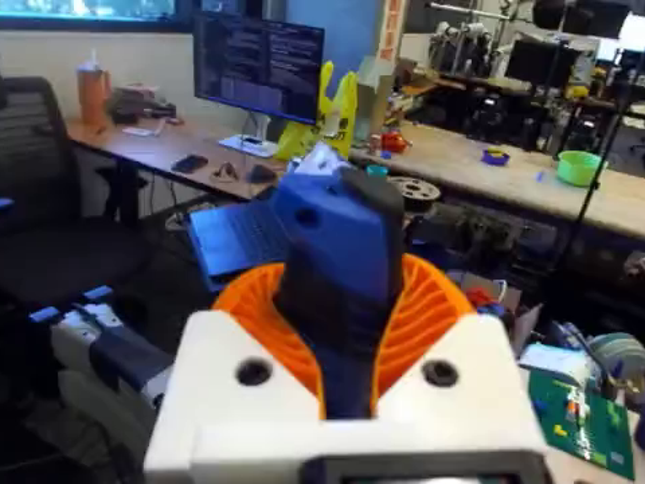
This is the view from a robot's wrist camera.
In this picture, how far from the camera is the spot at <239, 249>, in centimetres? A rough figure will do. 114 cm.
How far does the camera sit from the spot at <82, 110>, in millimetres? 2134 mm.
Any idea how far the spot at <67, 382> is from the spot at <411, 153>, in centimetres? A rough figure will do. 208 cm.
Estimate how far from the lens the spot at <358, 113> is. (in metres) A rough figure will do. 2.42 m.
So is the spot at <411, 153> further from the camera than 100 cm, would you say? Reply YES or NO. YES.
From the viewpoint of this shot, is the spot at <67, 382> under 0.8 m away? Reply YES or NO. YES.
